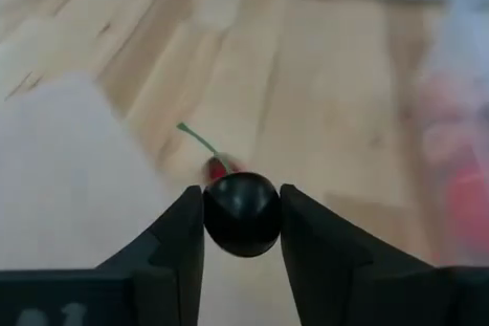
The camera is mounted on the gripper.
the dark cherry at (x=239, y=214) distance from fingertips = 0.015 m.
